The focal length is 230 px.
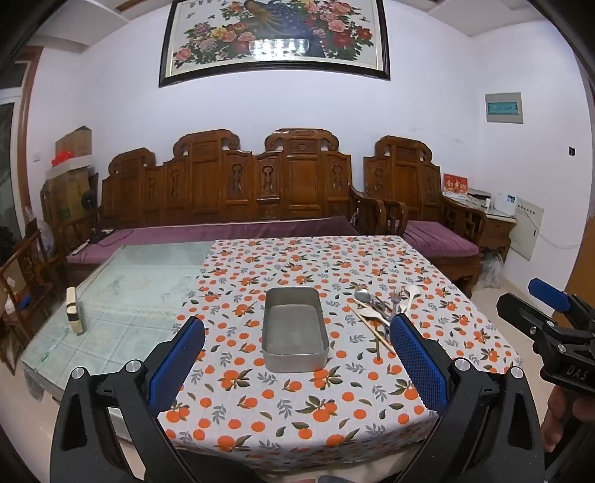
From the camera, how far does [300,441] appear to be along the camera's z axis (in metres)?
0.257

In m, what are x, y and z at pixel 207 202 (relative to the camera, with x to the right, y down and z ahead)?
(-0.647, -0.362, 1.532)

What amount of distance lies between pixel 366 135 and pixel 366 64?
1.995 ft

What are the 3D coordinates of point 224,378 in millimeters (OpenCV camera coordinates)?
(-134, 233, 363)

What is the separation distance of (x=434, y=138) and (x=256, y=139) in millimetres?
1464

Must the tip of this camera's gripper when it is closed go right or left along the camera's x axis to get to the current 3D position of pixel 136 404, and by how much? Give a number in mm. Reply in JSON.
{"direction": "left", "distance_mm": 49}

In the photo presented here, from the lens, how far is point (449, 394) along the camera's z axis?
0.056 meters

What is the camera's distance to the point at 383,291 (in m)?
0.622

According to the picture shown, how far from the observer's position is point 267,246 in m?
0.898

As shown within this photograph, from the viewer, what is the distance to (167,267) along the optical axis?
746 millimetres

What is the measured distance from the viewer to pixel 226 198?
1.537m

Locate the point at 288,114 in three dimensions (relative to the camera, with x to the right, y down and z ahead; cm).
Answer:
(-6.5, -99.0, 142.3)

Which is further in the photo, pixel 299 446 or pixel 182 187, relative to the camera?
pixel 182 187

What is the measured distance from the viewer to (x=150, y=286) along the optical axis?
0.627m

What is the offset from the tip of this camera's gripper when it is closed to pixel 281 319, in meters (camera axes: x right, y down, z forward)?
(-0.036, 0.122, 0.389)

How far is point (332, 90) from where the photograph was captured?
1.358m

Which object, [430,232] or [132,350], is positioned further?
[430,232]

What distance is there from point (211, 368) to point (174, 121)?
175.5 cm

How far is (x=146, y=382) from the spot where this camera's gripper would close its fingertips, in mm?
90

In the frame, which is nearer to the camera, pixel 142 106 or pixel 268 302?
pixel 268 302

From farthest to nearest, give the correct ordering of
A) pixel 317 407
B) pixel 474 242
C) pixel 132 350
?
pixel 474 242 > pixel 132 350 > pixel 317 407

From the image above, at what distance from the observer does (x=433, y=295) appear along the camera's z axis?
588 mm

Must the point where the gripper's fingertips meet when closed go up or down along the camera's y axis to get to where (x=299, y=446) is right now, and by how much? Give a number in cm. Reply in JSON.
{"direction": "down", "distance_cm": 25.4}

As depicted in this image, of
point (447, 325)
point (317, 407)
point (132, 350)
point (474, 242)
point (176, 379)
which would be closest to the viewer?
point (176, 379)

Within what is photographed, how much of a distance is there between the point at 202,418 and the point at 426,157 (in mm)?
2036

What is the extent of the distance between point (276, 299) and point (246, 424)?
1.043 ft

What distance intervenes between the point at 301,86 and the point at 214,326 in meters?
1.629
